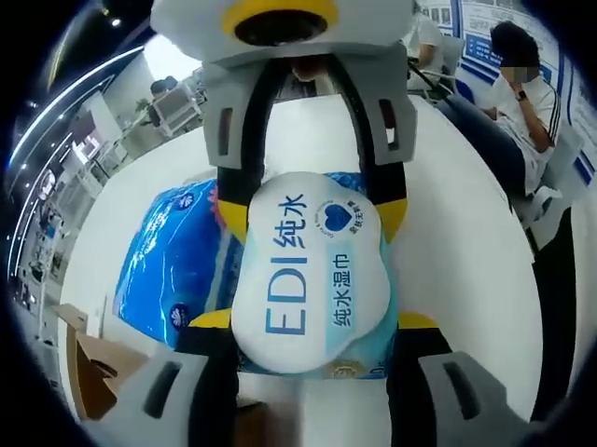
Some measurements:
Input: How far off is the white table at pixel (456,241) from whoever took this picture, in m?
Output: 0.14m
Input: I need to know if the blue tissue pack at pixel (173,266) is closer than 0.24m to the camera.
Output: Yes
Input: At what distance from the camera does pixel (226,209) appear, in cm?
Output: 11cm
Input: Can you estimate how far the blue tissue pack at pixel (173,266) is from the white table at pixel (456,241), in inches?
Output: 9in
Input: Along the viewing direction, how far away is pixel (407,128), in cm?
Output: 8cm
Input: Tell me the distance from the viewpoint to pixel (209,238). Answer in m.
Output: 0.13m
